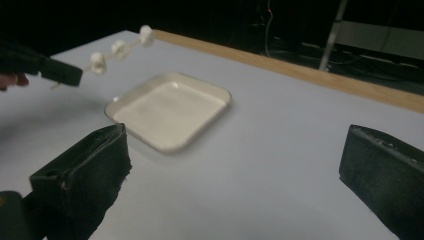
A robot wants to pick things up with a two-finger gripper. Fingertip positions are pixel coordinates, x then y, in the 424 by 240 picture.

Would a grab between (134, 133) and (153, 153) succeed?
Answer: No

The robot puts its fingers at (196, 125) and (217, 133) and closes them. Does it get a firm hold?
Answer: Yes

